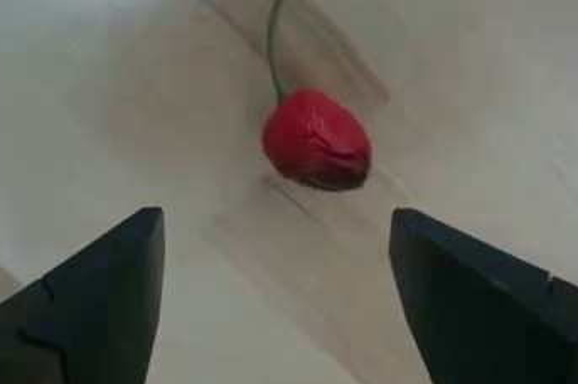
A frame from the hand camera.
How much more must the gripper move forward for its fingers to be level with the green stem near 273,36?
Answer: Approx. 26 millimetres.
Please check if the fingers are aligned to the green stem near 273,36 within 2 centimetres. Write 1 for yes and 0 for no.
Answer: 0
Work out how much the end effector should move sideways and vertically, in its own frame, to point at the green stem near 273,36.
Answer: Left: 3 millimetres, up: 35 millimetres.
